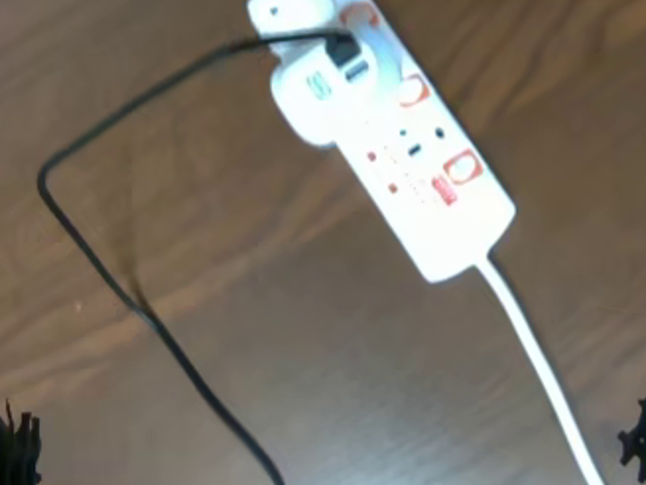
Depth of point (x=353, y=8) from the viewer (mm)? Roughly is fine.
375 millimetres
How far do you reckon point (x=353, y=8) is from point (x=325, y=426) (mm)? Roughly is fine.
254 millimetres
How far do you reckon point (x=172, y=418) is from point (x=260, y=8) (mm)? Roughly is fine.
263 millimetres
what's the real distance point (x=10, y=239) to point (x=73, y=174)
Use mm. Roughly is fine.
63 millimetres
Point (x=10, y=239) is less than 300 millimetres from camera, true?
no
What depth does the camera see point (x=325, y=426) at (mm)? Roughly is fine.
399 millimetres
